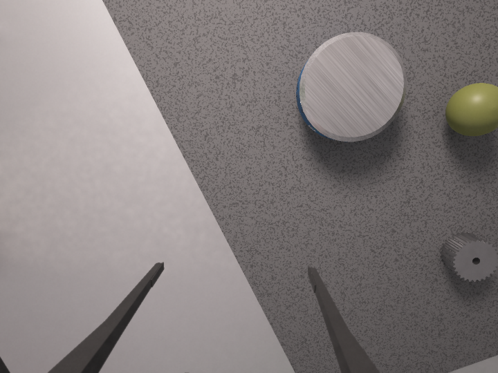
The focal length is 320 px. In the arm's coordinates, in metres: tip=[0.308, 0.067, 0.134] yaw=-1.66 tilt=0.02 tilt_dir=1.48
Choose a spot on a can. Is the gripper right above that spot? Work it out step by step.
Can: pixel (351, 87)
Where the gripper would land: (247, 206)
Offset right in the image ≈ 0.082 m
Offset up in the image ≈ 0.110 m
Image right, in the arm's axes = (cos(yaw), sin(yaw)) = (cos(-1.66), sin(-1.66)) = (-0.089, -0.996)
Image up, in the arm's axes = (-sin(yaw), cos(yaw)) = (0.996, -0.089)
Move = offset right · image right + offset up · image up = 0.082 · (-0.089, -0.996) + 0.110 · (0.996, -0.089) = (0.102, -0.091) m
Target = tip + move = (0.308, 0.067) + (0.102, -0.091) = (0.410, -0.024) m
Distance to move = √(0.102² + (-0.091)²) = 0.137 m
Lined up (within 0.02 m)? 0.137 ≥ 0.02, so no
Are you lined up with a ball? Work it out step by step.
Ball: pixel (474, 110)
Where the gripper would land: (247, 206)
Offset right in the image ≈ 0.175 m
Offset up in the image ≈ 0.094 m
Image right, in the arm's axes = (cos(yaw), sin(yaw)) = (cos(-1.66), sin(-1.66)) = (-0.089, -0.996)
Image up, in the arm's axes = (-sin(yaw), cos(yaw)) = (0.996, -0.089)
Move = offset right · image right + offset up · image up = 0.175 · (-0.089, -0.996) + 0.094 · (0.996, -0.089) = (0.078, -0.183) m
Target = tip + move = (0.308, 0.067) + (0.078, -0.183) = (0.386, -0.116) m
Distance to move = √(0.078² + (-0.183)²) = 0.199 m
Lined up (within 0.02 m)? 0.199 ≥ 0.02, so no
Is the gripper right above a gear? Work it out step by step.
Gear: pixel (469, 256)
Where the gripper would land: (247, 206)
Offset right in the image ≈ 0.202 m
Offset up in the image ≈ -0.033 m
Image right, in the arm's axes = (cos(yaw), sin(yaw)) = (cos(-1.66), sin(-1.66)) = (-0.089, -0.996)
Image up, in the arm's axes = (-sin(yaw), cos(yaw)) = (0.996, -0.089)
Move = offset right · image right + offset up · image up = 0.202 · (-0.089, -0.996) + (-0.033) · (0.996, -0.089) = (-0.051, -0.198) m
Target = tip + move = (0.308, 0.067) + (-0.051, -0.198) = (0.257, -0.131) m
Distance to move = √((-0.051)² + (-0.198)²) = 0.204 m
Lined up (within 0.02 m)? 0.204 ≥ 0.02, so no
